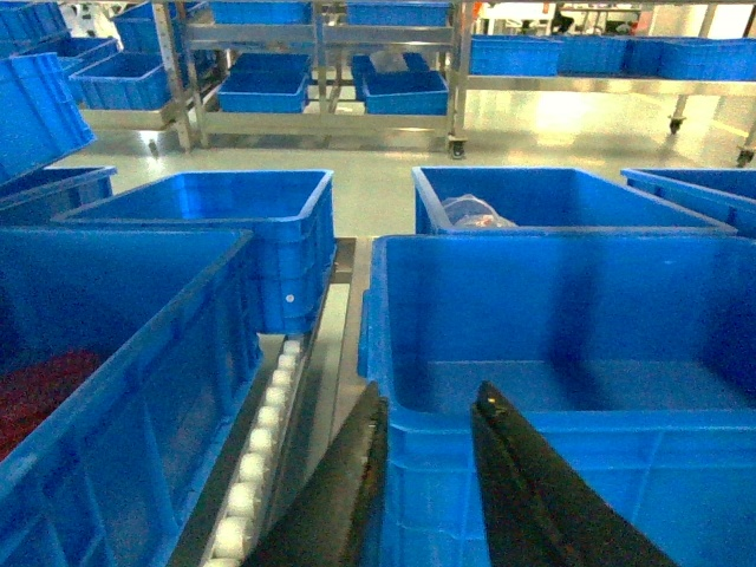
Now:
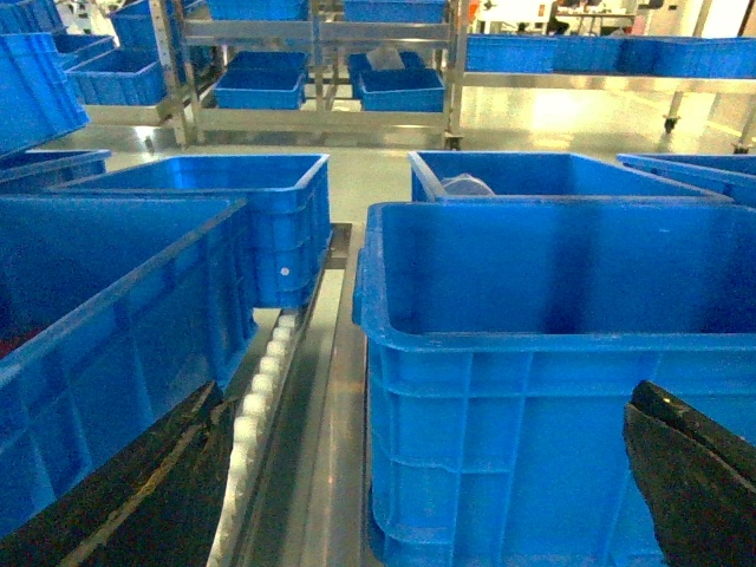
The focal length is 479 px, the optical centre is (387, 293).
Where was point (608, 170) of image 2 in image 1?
[613, 189]
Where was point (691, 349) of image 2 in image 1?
[691, 428]
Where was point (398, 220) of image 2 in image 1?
[402, 254]
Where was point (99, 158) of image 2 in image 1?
[105, 175]
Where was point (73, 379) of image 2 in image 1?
[86, 451]
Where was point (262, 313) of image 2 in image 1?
[267, 339]
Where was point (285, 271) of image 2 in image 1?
[290, 298]
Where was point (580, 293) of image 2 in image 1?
[583, 322]
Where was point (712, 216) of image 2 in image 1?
[716, 248]
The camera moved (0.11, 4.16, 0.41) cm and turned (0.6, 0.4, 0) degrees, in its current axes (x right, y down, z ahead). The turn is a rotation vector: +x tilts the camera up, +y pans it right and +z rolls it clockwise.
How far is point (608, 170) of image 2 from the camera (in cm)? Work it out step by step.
Match in image 1: (613, 189)
Lens distortion: small
With the camera's turn undone = (613, 189) rotated by (-0.6, -0.4, 0) degrees = (608, 195)
Parallax in y = 195 - 170 = 25 px
Pixels from centre = 195 - 293 = -98 px
Depth = (focal length * move down - pixels from centre * move ahead) / parallax = (479 * 4.16 - (-98) * 0.41) / 25 = (1992.64 - (-40.18)) / 25 = 2032.82 / 25 = 81.3 cm
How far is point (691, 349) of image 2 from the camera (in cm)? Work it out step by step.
Match in image 1: (691, 428)
Lens distortion: small
With the camera's turn undone = (691, 428) rotated by (-0.6, -0.4, 0) degrees = (687, 433)
Parallax in y = 433 - 349 = 84 px
Pixels from centre = 433 - 293 = 140 px
Depth = (focal length * move down - pixels from centre * move ahead) / parallax = (479 * 4.16 - 140 * 0.41) / 84 = (1992.64 - 57.4) / 84 = 1935.24 / 84 = 23.0 cm
